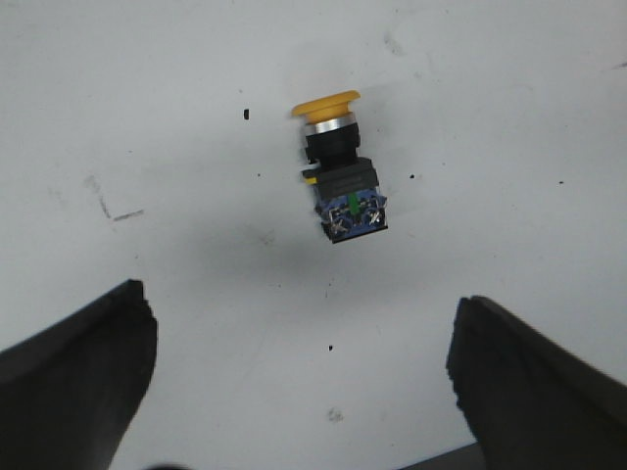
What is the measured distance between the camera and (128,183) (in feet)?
0.877

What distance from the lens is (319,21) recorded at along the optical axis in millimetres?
273

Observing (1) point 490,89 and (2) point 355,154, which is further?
(1) point 490,89

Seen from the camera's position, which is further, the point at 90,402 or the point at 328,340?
the point at 328,340

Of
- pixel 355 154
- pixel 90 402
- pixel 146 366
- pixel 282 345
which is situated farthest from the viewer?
pixel 282 345

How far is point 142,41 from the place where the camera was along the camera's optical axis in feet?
0.862

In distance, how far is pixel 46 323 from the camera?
0.880ft

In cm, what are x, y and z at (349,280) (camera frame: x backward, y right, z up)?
(-28.6, 2.1, -4.0)

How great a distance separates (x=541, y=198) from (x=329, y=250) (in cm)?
13.3

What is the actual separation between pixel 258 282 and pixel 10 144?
152mm

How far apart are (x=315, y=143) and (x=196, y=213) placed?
0.080m

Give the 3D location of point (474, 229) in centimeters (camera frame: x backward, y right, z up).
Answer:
(-29.2, 9.7, -1.0)

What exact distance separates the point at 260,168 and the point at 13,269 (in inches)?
5.70

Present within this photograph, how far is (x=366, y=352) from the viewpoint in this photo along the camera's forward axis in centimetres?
29.1

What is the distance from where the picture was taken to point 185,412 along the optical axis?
28.2 centimetres

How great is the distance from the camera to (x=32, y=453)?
71 mm

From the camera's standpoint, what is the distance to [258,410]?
28.7 cm

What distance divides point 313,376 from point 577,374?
22.9 centimetres

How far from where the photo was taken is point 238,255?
10.92 inches

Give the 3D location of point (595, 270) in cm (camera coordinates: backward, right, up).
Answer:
(-30.3, 17.6, -3.6)

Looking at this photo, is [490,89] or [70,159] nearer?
[70,159]

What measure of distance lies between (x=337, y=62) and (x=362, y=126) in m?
0.039

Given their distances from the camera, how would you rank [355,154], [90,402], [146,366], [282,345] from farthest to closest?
[282,345]
[355,154]
[146,366]
[90,402]
